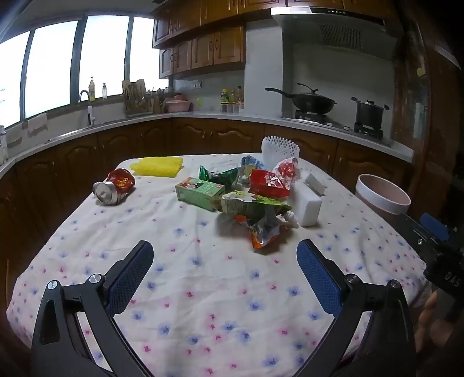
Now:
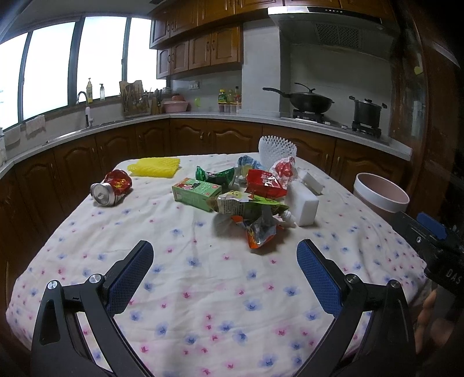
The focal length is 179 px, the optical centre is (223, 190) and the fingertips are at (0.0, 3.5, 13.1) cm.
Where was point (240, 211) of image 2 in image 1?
[244, 210]
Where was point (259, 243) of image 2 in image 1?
[262, 243]
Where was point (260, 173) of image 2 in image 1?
[263, 173]
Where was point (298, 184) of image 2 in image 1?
[301, 185]
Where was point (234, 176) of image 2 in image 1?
[237, 176]
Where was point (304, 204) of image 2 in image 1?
[307, 205]
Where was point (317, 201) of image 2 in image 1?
[320, 201]
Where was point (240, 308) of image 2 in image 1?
[243, 308]
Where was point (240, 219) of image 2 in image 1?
[244, 219]
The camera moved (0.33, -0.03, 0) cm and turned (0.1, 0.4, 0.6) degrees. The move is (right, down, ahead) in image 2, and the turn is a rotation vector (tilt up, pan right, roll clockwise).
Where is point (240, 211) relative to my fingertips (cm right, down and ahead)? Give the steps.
In image 1: (244, 210)
Lens distortion: small
Corrected for the turn = (244, 210) rotated by (-0.1, -0.4, -0.6) degrees = (243, 210)
Disparity in x = 243 − 240 = 3 px, too small to triangulate
Depth by eye ≈ 26.0 cm
Right of the camera = (x − centre x) × depth / focal length = (240 − 223) × 26.0 / 179 = 2.5 cm
Down from the camera = (y − centre y) × depth / focal length = (211 − 190) × 26.0 / 179 = 3.1 cm
From the fingertips = (right, down, depth) − fingertips = (2.5, 3.1, 26.0) − (0.0, 3.5, 13.1) = (2.5, -0.4, 12.9) cm
Between the fingers? no
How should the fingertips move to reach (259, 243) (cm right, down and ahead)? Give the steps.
In image 1: (262, 243)
Lens distortion: small
Corrected for the turn = (262, 243) rotated by (-0.1, -0.4, -0.6) degrees = (261, 243)
Disparity in x = 261 − 259 = 2 px, too small to triangulate
Depth by eye ≈ 22.3 cm
Right of the camera ≈ 4.7 cm
Down from the camera ≈ 6.9 cm
From the fingertips = (right, down, depth) − fingertips = (4.7, 6.9, 22.3) − (0.0, 3.5, 13.1) = (4.7, 3.4, 9.2) cm
Between the fingers? no
